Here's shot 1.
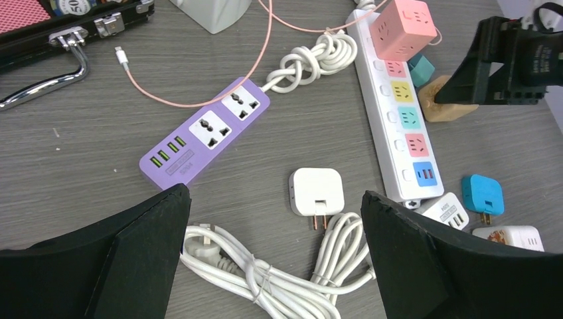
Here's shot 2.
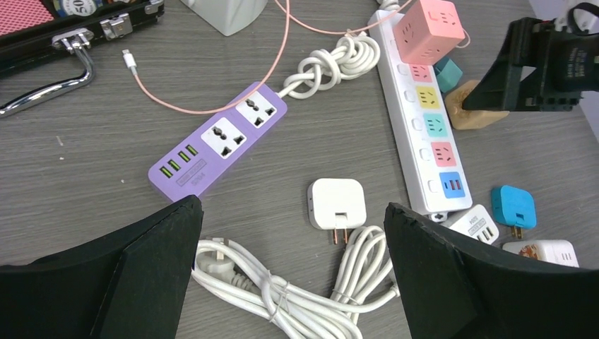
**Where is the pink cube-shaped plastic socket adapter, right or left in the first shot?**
right

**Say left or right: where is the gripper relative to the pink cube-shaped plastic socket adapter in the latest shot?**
left

